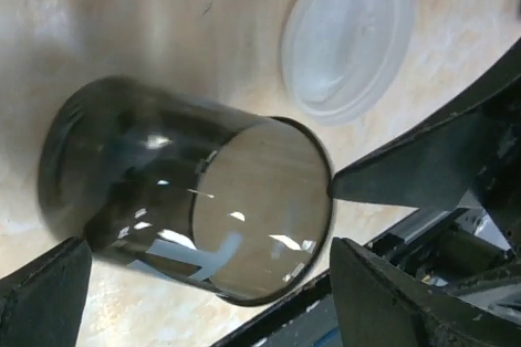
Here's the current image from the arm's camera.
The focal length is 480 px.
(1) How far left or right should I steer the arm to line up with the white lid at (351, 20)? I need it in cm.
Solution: 8.3 centimetres to the right
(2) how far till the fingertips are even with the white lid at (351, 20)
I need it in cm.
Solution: 17.4 centimetres
